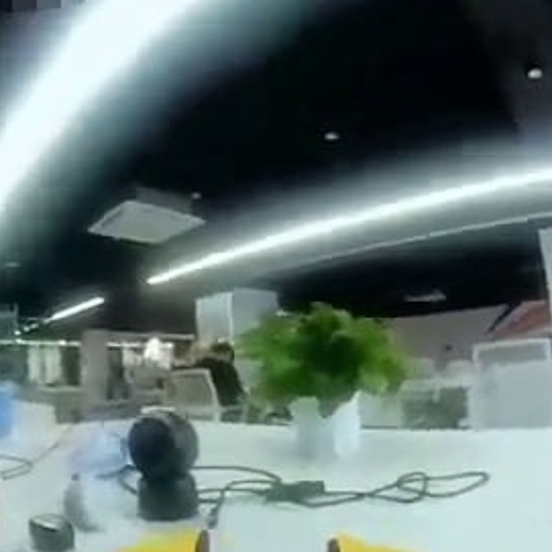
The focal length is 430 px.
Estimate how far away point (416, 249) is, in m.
5.03
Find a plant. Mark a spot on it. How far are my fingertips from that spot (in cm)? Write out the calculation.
Where the fingertips would meet: at (321, 510), depth ≈ 12.8 cm
Plant: at (318, 353), depth ≈ 83.0 cm
Forward = object depth - fingertip depth = 83.0 - 12.8 = 70.2 cm
Right of the fingertips ≈ 5.2 cm
Down from the fingertips ≈ -1.8 cm
Total distance = √(forward² + right² + down²) = √(70.2² + 5.2² + (-1.8)²) = 70.4 cm
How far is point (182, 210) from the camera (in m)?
3.75
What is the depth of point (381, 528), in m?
0.46
